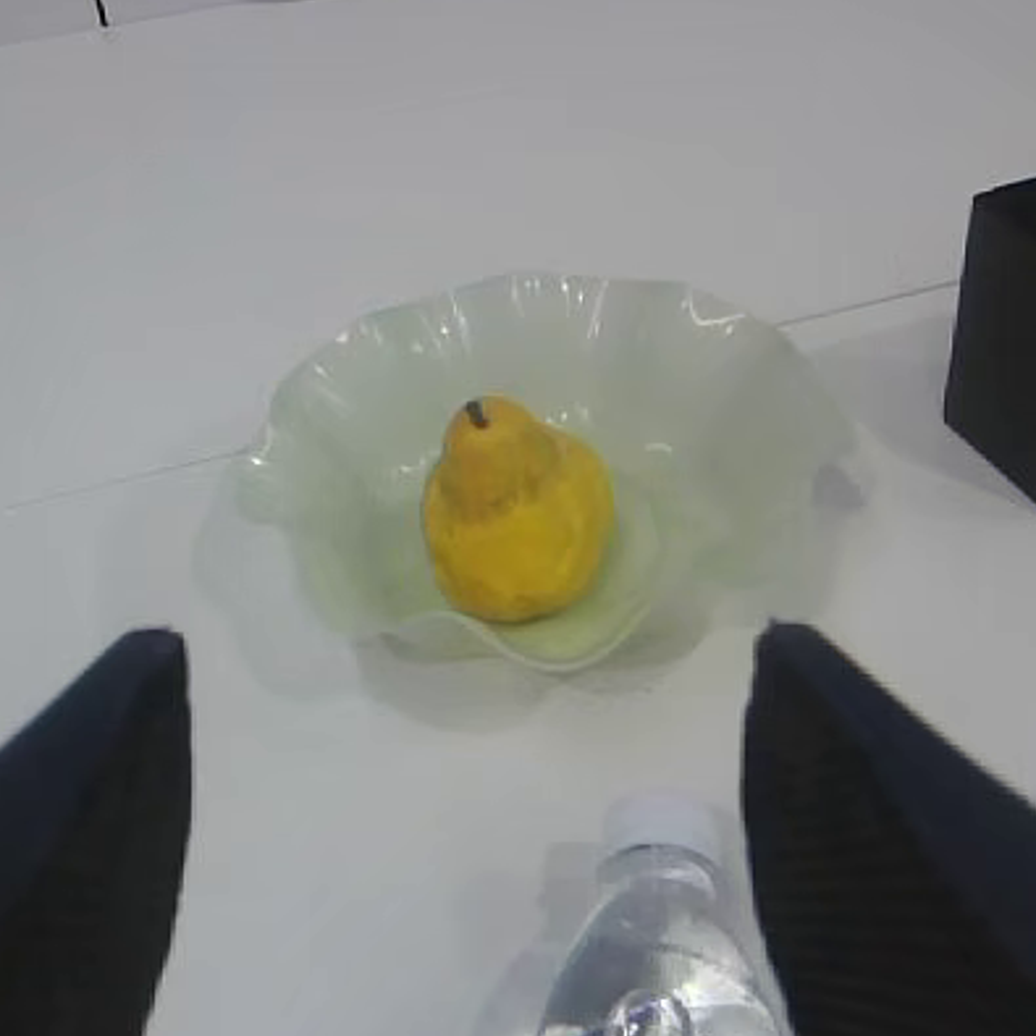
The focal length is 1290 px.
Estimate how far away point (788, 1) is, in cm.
92.5
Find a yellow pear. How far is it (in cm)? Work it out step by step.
Location: (518, 515)
Edge pixels: (426, 482), (607, 553)
Size in pixels = sqrt((607 - 426)**2 + (553 - 482)**2) = 194 px
Physical size ~ 6.8 cm
Distance from the camera = focal length * physical size / size in pixels = 1290 * 6.8 / 194 = 45.2 cm
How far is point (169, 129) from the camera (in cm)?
86.8
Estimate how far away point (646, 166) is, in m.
0.748
